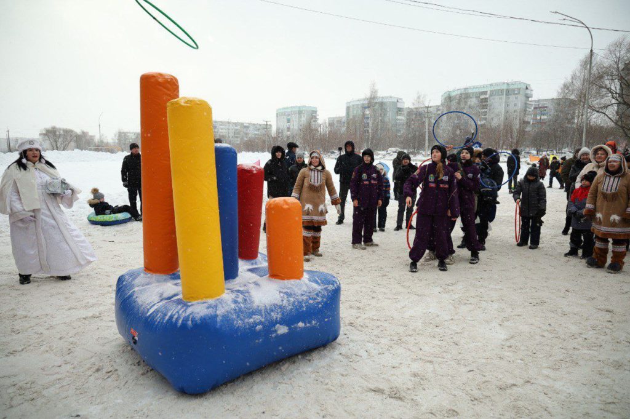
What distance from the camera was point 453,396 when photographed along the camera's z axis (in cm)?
254

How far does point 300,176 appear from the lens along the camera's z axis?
6520 mm

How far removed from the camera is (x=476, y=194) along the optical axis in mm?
6734

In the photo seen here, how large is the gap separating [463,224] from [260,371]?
4546 millimetres

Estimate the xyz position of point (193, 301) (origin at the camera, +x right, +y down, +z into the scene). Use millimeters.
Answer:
(-899, 683, 2627)

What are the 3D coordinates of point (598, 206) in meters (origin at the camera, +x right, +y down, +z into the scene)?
(4.38, -0.05, 5.47)

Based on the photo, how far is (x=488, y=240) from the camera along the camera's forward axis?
24.9 ft

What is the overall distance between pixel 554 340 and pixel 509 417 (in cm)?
142

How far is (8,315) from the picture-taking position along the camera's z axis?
3918mm

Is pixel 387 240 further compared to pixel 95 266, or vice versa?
pixel 387 240

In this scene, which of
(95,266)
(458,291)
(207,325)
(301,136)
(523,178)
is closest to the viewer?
(207,325)

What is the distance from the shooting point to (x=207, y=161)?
259cm

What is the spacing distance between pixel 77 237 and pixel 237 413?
4113 millimetres

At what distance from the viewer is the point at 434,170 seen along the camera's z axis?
5.43 m

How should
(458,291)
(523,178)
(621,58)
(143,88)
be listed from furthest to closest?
(621,58) > (523,178) > (458,291) > (143,88)

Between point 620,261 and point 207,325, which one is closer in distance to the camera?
point 207,325

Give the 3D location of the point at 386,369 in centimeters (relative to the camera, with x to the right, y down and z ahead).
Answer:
(58, 130, 289)

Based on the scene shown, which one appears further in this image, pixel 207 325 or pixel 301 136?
pixel 301 136

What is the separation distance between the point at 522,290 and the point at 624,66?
29254mm

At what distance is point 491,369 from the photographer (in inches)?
113

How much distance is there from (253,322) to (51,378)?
5.56 feet

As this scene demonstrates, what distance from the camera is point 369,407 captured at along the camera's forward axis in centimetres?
244

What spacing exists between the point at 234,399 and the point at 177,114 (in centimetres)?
205
